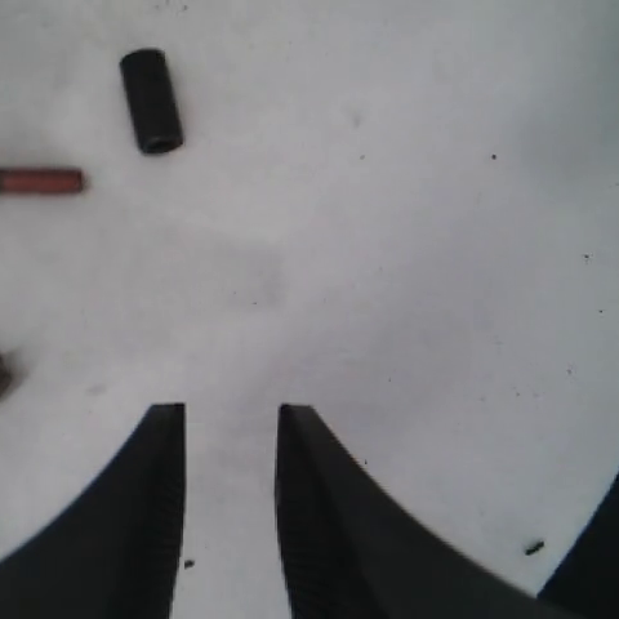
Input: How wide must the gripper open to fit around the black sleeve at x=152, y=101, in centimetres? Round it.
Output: 2 centimetres
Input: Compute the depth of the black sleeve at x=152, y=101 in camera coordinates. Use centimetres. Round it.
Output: 25 centimetres
